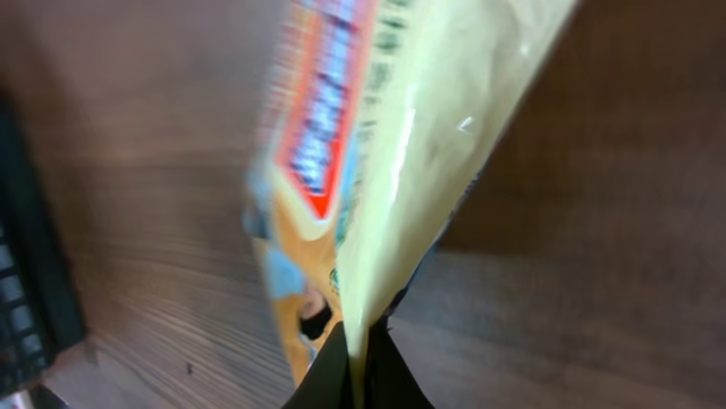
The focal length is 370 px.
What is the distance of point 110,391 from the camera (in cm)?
47.0

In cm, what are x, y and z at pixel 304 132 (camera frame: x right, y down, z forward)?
(-2.8, -3.6, 18.7)

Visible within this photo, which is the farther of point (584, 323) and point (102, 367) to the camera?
point (102, 367)

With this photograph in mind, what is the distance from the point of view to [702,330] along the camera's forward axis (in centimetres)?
11.6

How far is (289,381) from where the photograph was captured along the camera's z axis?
247 mm

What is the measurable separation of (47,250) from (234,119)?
39.1cm

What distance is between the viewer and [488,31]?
0.119 meters

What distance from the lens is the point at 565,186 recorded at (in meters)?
0.128

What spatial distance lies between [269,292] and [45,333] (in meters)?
0.380

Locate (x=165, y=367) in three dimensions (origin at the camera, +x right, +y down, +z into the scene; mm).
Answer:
(-190, 160, 356)

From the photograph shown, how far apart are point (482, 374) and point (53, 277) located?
0.509 meters

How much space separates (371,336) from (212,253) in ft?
0.681

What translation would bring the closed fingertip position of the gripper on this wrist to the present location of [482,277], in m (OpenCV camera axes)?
(0.051, -0.004, 0.058)

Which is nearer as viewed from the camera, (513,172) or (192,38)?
(513,172)

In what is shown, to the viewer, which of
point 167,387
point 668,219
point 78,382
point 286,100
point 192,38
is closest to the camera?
point 668,219

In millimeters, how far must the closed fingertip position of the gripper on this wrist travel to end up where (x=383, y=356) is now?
23

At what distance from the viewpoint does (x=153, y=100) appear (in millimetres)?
254

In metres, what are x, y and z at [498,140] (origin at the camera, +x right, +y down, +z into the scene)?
(0.050, -0.023, 0.133)

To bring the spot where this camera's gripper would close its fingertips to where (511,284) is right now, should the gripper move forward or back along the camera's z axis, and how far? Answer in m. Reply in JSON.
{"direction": "forward", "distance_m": 0.052}

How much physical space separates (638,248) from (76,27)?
1.283ft

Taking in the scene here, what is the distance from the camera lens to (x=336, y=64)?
0.167 meters

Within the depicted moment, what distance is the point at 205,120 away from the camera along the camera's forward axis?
228mm

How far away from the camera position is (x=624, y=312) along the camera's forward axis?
12.7 centimetres

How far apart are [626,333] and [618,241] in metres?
0.034

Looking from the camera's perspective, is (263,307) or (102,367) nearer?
(263,307)

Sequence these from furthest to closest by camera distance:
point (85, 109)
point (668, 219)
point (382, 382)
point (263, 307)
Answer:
point (85, 109)
point (263, 307)
point (668, 219)
point (382, 382)

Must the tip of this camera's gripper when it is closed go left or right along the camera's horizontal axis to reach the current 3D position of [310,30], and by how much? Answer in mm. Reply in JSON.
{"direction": "left", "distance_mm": 23}
